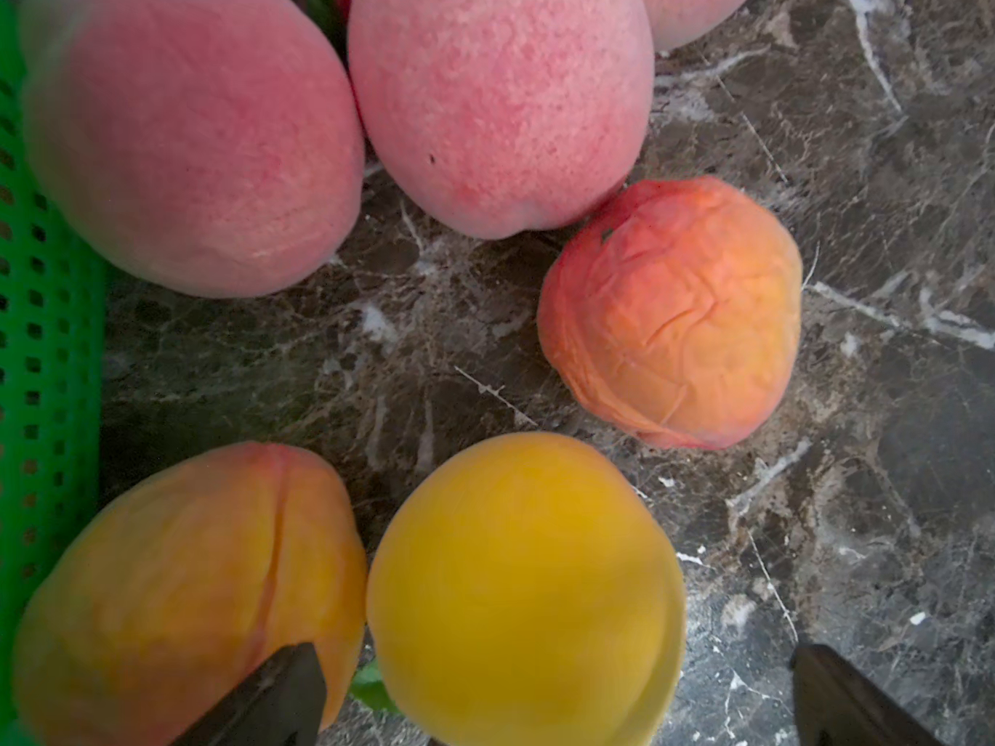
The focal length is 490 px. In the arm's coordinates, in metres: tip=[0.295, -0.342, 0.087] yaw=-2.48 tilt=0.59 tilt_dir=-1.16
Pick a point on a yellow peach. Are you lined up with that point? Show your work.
Yellow peach: at (525, 560)
Where the gripper would land: (550, 660)
Gap right in the picture: about -0.004 m
Gap up in the picture: about 0.019 m
Picture right, in the arm's axes = (cos(yaw), sin(yaw)) = (cos(-2.48), sin(-2.48)) = (-0.789, -0.614)
Picture up, in the arm's axes = (-sin(yaw), cos(yaw)) = (0.614, -0.789)
Move = gap right * picture right + gap up * picture up = -0.004 * (-0.789, -0.614) + 0.019 * (0.614, -0.789) = (0.015, -0.013) m
Target = tip + move = (0.295, -0.342) + (0.015, -0.013) = (0.310, -0.355) m
Length of the move = sqrt(0.015^2 + (-0.013)^2) = 0.01985 m
Lined up (within 0.02 m)? 0.01985 < 0.02, so yes
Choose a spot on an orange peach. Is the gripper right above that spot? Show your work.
Orange peach: at (184, 597)
Where the gripper would land: (550, 660)
Gap right in the picture: about -0.073 m
Gap up in the picture: about 0.012 m
Picture right, in the arm's axes = (cos(yaw), sin(yaw)) = (cos(-2.48), sin(-2.48)) = (-0.789, -0.614)
Picture up, in the arm's axes = (-sin(yaw), cos(yaw)) = (0.614, -0.789)
Move = gap right * picture right + gap up * picture up = -0.073 * (-0.789, -0.614) + 0.012 * (0.614, -0.789) = (0.065, 0.035) m
Target = tip + move = (0.295, -0.342) + (0.065, 0.035) = (0.360, -0.307) m
Length of the move = sqrt(0.065^2 + 0.035^2) = 0.074 m
Lined up (within 0.02 m)? 0.074 >= 0.02, so no
